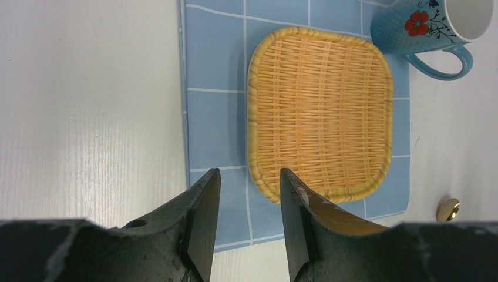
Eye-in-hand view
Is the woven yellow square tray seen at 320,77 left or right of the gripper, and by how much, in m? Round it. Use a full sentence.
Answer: The arm's lateral step to align the jaws with the woven yellow square tray seen at 320,77 is 0.08 m to the right.
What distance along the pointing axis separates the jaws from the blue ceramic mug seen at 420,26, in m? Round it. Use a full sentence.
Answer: Looking down the gripper's axis, the fingertips are behind the blue ceramic mug seen at 420,26 by 0.18 m.
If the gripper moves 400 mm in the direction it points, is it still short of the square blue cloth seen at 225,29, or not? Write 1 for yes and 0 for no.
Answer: 0
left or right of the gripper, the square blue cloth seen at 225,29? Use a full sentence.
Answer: With the gripper as reference, the square blue cloth seen at 225,29 sits to the left.
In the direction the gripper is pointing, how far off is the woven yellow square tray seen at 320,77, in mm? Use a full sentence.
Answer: The axial distance from the jaws to the woven yellow square tray seen at 320,77 is 170 mm.
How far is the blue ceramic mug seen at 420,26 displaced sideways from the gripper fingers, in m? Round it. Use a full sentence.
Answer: The lateral offset of the blue ceramic mug seen at 420,26 from the gripper fingertips is 0.18 m to the right.
